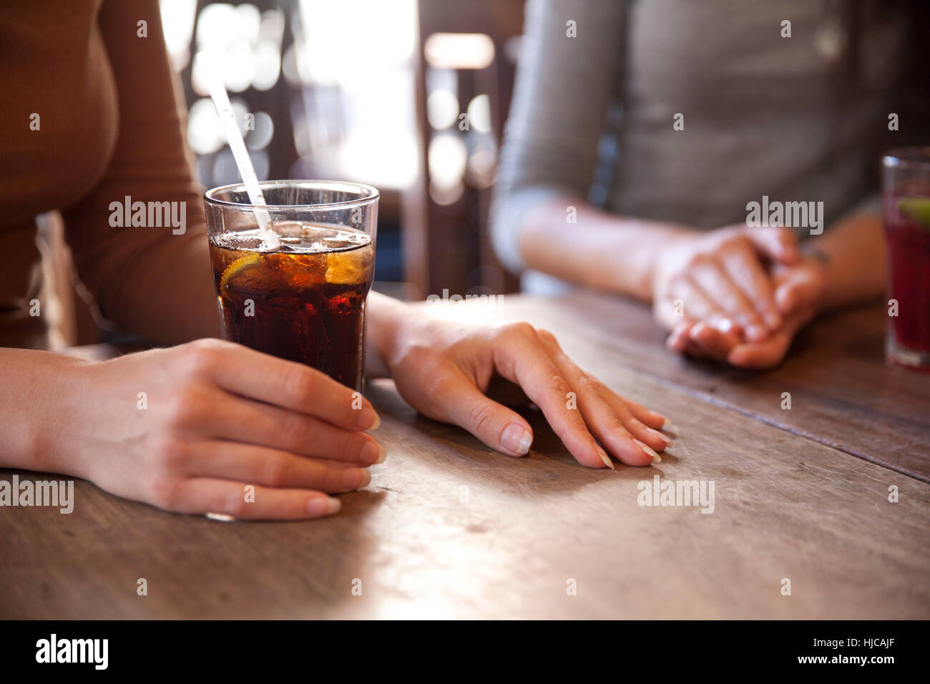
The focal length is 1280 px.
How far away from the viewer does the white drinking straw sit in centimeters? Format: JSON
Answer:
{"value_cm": 58.5}
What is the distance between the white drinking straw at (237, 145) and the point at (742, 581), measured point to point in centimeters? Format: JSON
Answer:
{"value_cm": 29.3}
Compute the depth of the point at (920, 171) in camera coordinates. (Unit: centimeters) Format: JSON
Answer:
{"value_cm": 72.0}
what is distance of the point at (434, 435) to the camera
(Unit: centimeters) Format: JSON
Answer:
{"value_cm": 63.3}
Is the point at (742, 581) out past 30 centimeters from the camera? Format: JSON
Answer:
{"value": true}
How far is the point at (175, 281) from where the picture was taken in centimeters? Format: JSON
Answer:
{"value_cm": 71.4}
